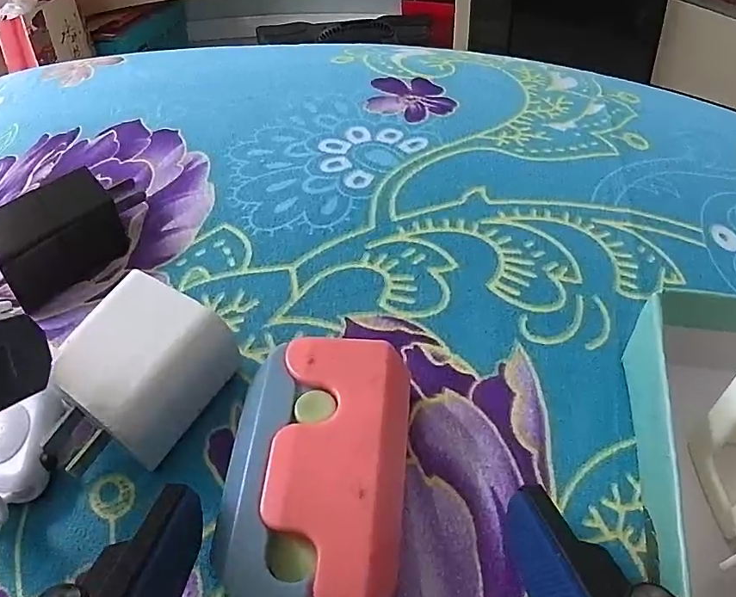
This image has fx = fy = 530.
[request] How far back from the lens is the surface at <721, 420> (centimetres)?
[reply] I'd say 10.9 centimetres.
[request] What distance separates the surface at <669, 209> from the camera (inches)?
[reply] I'd estimate 7.5 inches.
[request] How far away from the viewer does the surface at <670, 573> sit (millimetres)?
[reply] The surface at <670, 573> sits about 85 millimetres away.
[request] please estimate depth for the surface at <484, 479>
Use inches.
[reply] Maybe 4.9 inches.
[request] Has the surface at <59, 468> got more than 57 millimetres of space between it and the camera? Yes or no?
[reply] yes
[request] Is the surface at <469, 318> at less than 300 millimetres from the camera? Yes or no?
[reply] yes
